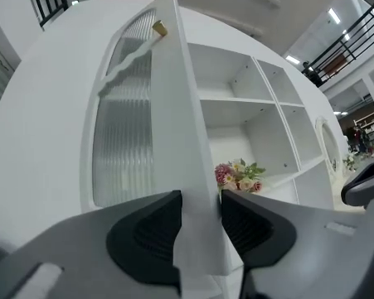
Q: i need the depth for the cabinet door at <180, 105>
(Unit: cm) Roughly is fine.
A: 12 cm
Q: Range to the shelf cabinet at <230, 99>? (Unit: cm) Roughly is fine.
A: 39 cm
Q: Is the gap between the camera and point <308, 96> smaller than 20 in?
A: Nope
